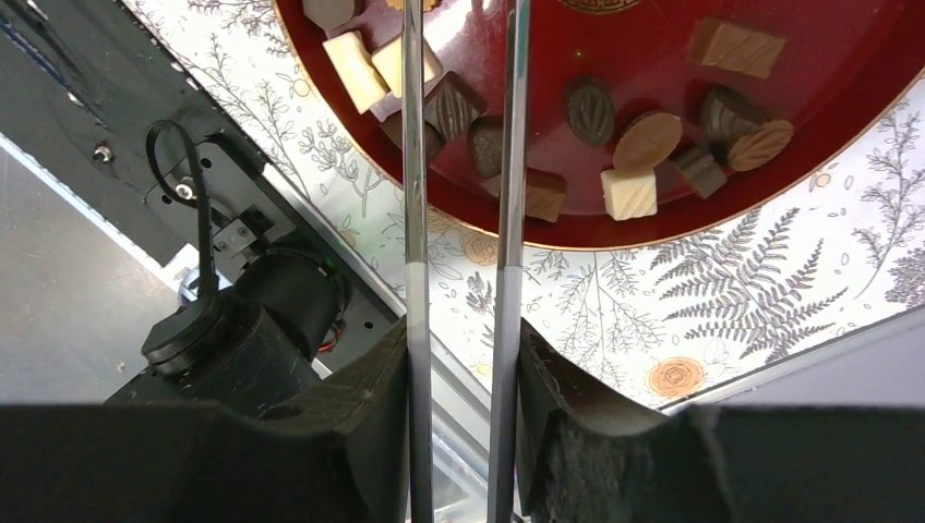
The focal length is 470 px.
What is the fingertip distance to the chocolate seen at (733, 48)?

18.0 centimetres.

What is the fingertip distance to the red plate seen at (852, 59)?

23.3 centimetres.

